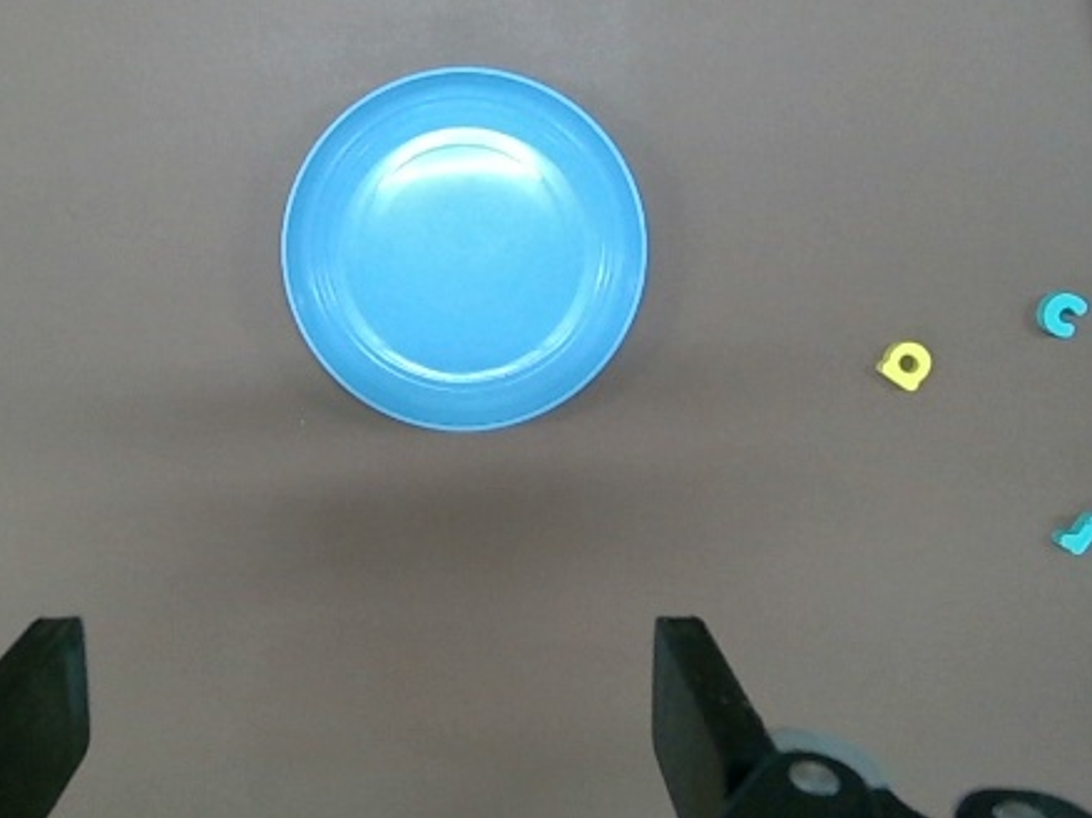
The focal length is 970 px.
the blue plate located at (x=466, y=225) physical width - 7.8 inches
viewer distance to the blue plate located at (x=466, y=225) - 21.3 inches
